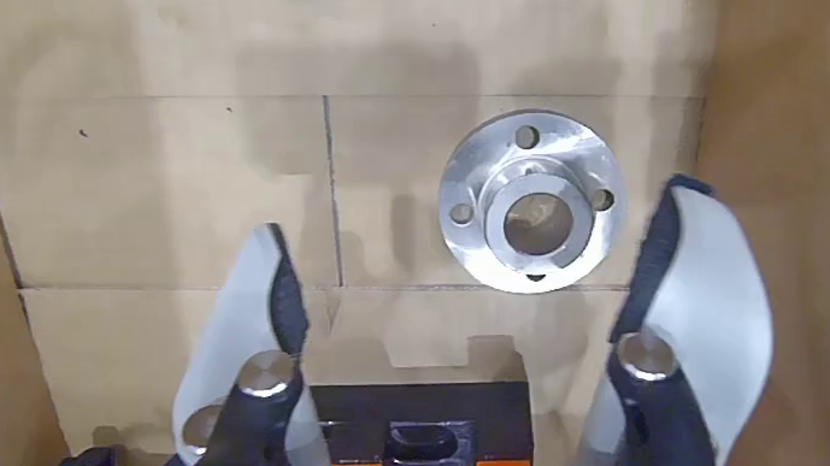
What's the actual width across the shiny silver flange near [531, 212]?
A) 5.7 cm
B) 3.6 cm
A
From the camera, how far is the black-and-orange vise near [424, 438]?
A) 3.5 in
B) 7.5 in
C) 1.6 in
B
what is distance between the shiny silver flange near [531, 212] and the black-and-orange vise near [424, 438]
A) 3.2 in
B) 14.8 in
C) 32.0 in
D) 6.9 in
A
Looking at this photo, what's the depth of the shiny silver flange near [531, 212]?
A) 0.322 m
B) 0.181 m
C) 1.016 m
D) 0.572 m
B
